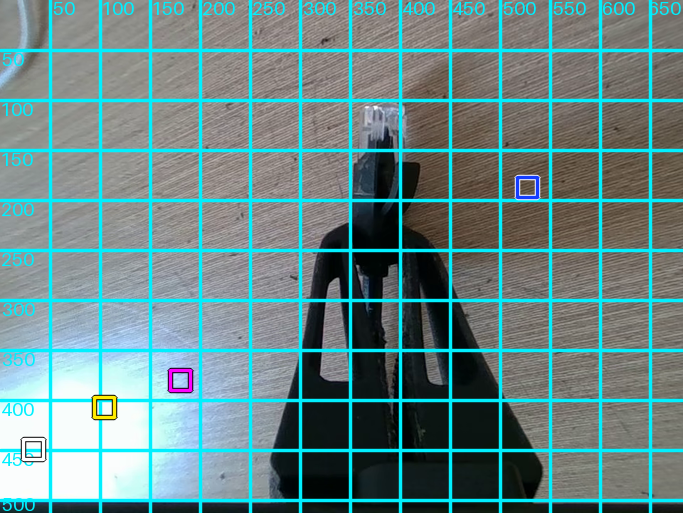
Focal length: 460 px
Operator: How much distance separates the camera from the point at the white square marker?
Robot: 21.3 cm
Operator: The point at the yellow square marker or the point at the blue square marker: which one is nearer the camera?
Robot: the point at the blue square marker
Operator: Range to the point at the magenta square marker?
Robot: 16.8 cm
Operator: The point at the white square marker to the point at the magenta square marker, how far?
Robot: 10.8 cm
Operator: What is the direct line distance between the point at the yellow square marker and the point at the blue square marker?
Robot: 18.0 cm
